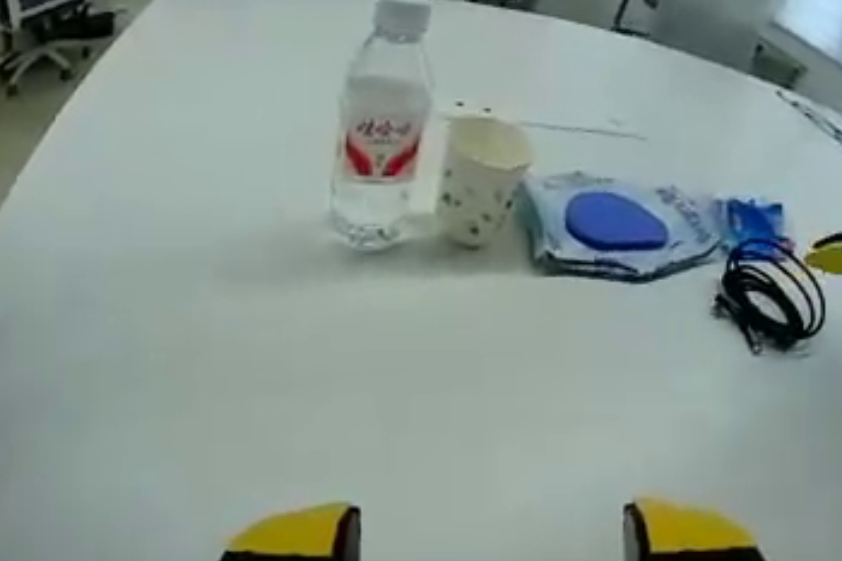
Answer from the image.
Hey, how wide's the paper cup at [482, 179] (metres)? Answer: ~0.051 metres.
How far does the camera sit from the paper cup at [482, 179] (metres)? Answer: ~0.336 metres.
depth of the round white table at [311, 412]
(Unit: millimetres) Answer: ~254 millimetres.
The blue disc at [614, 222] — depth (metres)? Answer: ~0.447 metres.
